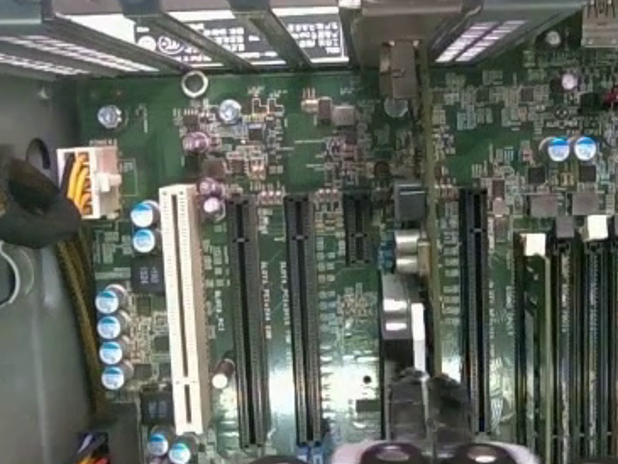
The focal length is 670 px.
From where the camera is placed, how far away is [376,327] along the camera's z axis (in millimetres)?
244

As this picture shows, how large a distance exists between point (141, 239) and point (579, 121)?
0.160 metres

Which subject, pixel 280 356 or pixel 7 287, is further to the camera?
pixel 280 356

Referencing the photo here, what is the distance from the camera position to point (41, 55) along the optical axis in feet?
0.578

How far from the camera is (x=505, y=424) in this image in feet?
0.793

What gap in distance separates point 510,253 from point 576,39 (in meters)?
0.078

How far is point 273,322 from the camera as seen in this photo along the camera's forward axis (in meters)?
0.245

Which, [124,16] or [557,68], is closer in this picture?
[124,16]

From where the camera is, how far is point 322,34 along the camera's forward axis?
16.1 cm

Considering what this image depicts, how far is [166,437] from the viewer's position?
251 millimetres

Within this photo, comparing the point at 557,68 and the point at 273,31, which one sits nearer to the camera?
the point at 273,31

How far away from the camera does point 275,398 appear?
9.80 inches

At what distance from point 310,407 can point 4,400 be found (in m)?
0.099

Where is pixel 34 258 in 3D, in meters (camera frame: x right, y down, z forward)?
(-0.086, 0.008, 0.224)

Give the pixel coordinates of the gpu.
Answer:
[408,322]

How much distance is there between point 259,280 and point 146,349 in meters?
0.048

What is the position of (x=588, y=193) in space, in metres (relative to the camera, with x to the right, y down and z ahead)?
(0.099, -0.013, 0.226)

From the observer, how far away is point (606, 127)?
226 millimetres
